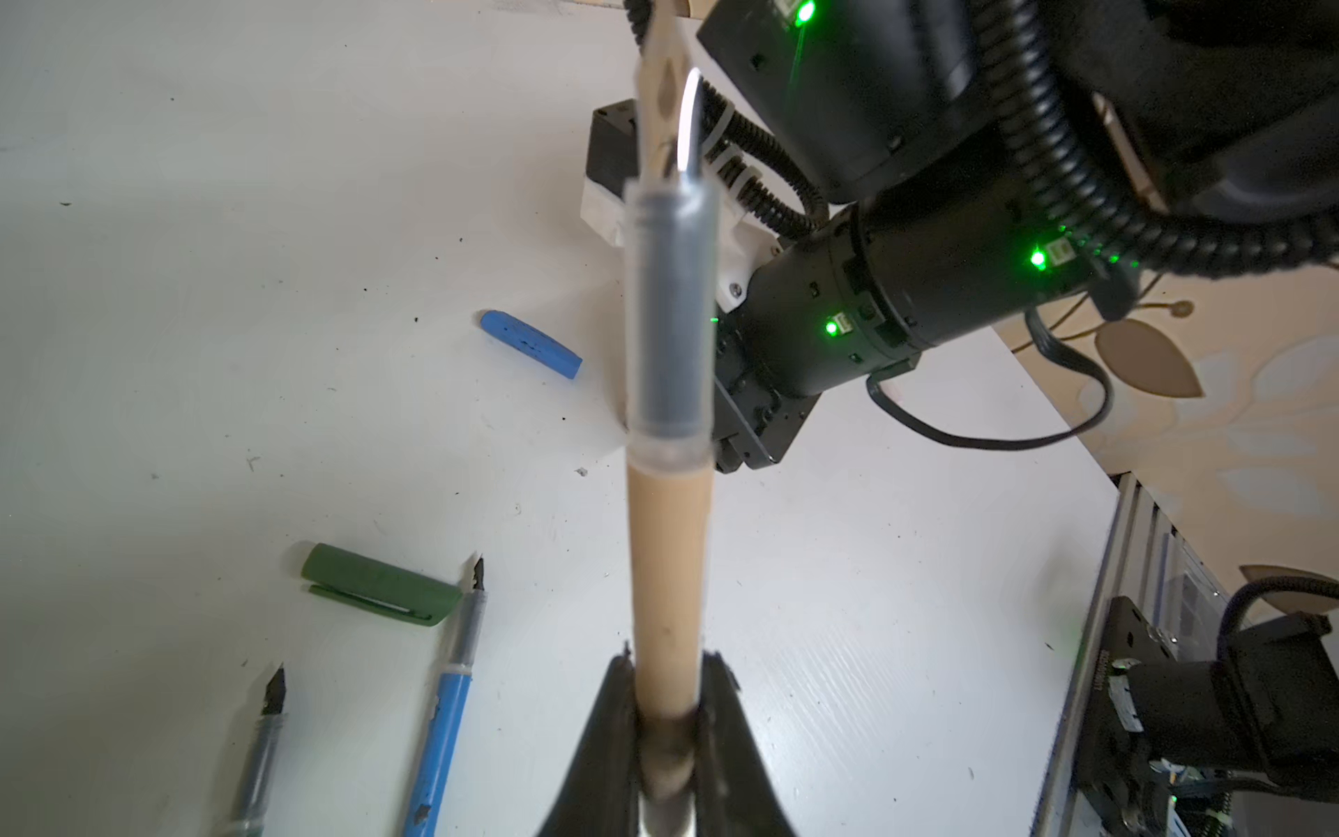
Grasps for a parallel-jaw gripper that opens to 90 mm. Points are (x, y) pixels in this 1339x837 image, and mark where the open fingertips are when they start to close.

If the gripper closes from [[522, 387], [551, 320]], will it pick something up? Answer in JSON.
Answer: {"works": true}

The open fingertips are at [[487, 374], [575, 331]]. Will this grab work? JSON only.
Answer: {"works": true}

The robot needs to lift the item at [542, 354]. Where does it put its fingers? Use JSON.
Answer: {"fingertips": [[517, 372], [545, 326]]}

